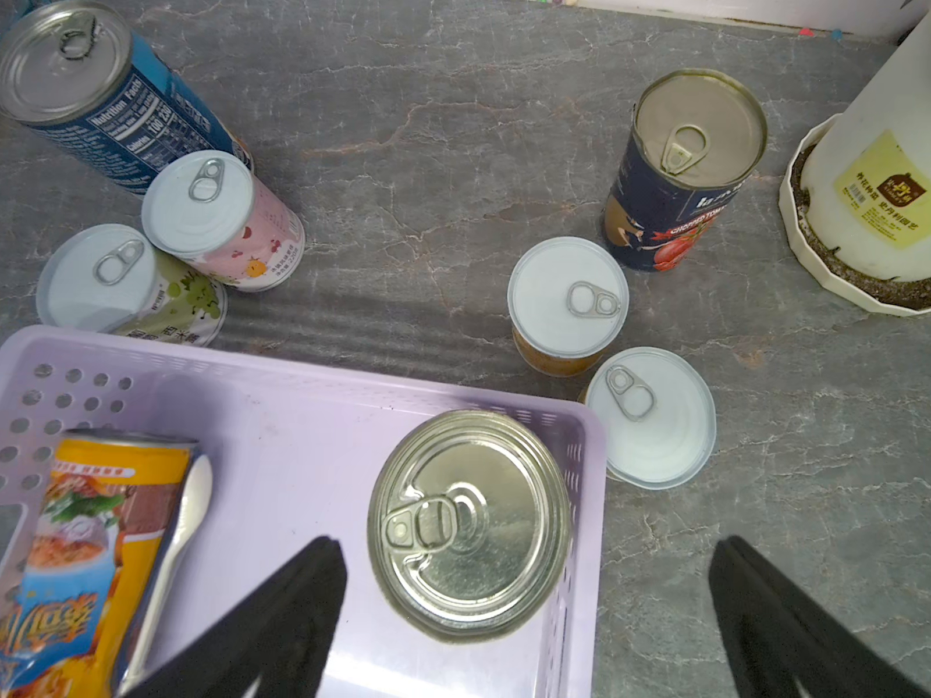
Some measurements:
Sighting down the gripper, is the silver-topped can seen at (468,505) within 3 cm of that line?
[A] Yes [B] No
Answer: B
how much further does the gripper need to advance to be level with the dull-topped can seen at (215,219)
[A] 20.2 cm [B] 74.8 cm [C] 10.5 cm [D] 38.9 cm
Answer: A
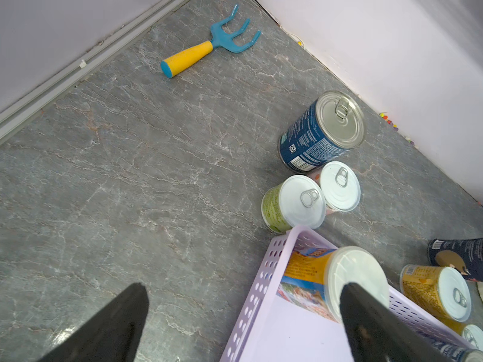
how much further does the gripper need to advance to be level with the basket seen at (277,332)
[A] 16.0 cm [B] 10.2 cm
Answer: B
